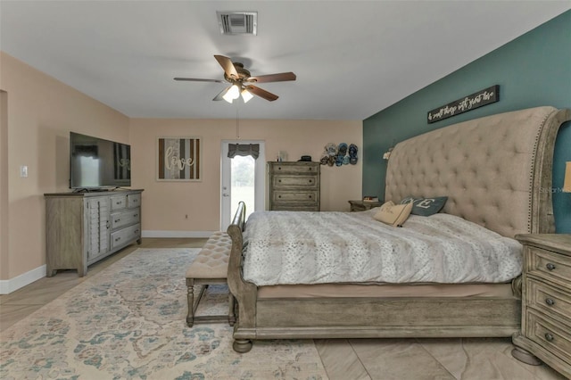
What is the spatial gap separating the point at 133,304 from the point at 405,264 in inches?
95.4

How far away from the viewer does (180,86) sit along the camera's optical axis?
3498 millimetres

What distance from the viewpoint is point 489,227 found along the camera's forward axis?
2.17 metres

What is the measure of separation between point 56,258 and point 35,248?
24cm

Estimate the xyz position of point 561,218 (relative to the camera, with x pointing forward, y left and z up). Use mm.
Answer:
(1898, -2009, -211)

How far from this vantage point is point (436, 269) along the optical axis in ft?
5.86

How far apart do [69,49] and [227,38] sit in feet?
5.27

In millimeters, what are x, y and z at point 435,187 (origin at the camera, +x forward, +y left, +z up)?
(2820, -1625, 24)

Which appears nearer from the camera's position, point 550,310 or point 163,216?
point 550,310

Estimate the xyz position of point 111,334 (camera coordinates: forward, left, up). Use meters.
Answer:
(1.99, 1.33, -1.10)

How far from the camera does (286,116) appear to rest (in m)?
5.11

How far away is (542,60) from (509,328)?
2032 millimetres

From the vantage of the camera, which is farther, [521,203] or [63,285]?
[63,285]

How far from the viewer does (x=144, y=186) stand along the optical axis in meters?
5.34

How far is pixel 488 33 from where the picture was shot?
2.16 m

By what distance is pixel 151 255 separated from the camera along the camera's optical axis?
4039 millimetres

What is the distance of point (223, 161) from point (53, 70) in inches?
115

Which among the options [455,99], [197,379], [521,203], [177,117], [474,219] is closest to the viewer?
[197,379]

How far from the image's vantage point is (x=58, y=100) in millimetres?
3367

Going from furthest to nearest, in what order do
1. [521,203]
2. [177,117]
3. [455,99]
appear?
[177,117], [455,99], [521,203]

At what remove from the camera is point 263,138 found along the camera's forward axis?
5.37 meters

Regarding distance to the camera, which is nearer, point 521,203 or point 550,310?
point 550,310

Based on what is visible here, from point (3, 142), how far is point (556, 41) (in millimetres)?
5013
